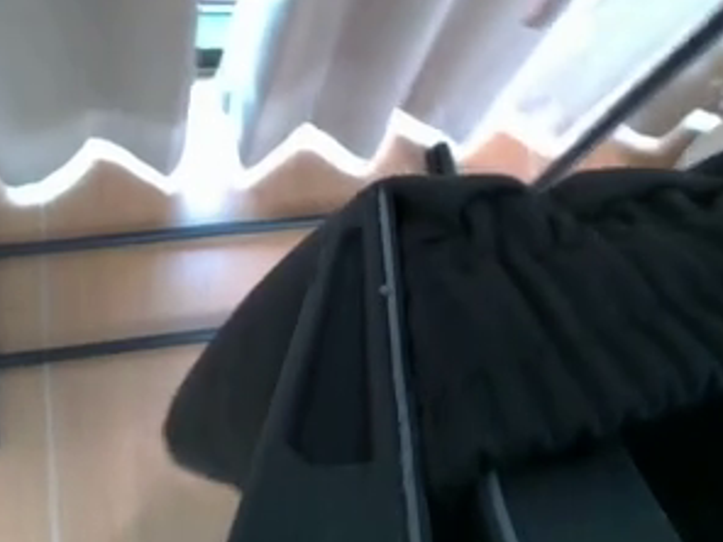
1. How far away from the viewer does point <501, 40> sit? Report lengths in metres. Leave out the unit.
1.093
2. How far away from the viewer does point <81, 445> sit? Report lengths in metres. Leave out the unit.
1.123
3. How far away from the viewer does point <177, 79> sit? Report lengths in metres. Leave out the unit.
1.011
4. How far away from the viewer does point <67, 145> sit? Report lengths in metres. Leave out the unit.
1.185
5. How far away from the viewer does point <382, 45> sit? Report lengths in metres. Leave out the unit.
1.030
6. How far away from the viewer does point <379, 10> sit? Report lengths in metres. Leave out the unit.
0.974
